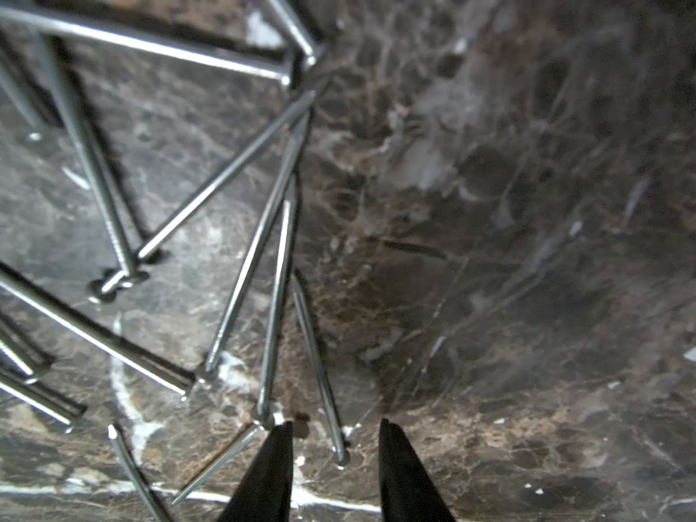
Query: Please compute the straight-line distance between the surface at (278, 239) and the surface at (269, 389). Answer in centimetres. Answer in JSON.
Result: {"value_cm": 5.0}
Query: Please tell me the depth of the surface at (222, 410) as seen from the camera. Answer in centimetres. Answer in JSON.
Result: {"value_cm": 9.8}
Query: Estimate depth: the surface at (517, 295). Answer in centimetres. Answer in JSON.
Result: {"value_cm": 8.4}
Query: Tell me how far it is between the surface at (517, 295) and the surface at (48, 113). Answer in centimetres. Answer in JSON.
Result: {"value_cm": 11.8}
